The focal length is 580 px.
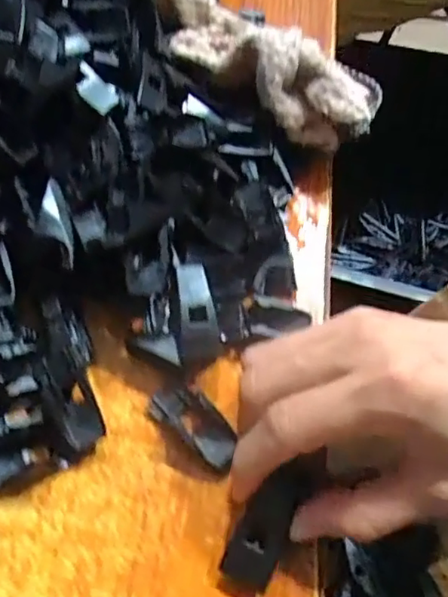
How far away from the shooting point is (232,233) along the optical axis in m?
0.270

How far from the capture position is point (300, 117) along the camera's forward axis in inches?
11.87

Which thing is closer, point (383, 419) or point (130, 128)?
point (383, 419)

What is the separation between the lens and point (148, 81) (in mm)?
288

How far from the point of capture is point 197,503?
0.234 meters

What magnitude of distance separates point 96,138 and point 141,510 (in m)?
0.161

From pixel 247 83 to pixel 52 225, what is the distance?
0.142 meters

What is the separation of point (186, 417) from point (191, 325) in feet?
0.129

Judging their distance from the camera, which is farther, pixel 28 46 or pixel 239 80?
pixel 239 80

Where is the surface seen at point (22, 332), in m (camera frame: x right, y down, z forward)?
(-0.091, 0.015, 0.259)

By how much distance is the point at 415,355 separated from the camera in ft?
0.633

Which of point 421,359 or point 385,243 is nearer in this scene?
point 421,359

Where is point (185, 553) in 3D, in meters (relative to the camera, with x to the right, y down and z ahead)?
(-0.015, 0.095, 0.224)

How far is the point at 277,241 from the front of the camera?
271 mm

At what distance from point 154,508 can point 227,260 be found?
10.9 cm

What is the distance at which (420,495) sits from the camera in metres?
0.200

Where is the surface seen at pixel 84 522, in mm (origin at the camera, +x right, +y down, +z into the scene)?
(-54, 87, 229)

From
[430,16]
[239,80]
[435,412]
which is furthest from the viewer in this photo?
[430,16]

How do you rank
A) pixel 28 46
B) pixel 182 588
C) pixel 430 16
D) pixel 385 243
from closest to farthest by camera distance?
1. pixel 182 588
2. pixel 28 46
3. pixel 430 16
4. pixel 385 243

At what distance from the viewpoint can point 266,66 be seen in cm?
29.2

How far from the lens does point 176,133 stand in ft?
0.876

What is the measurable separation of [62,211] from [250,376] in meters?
0.107

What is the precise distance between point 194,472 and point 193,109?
0.567ft
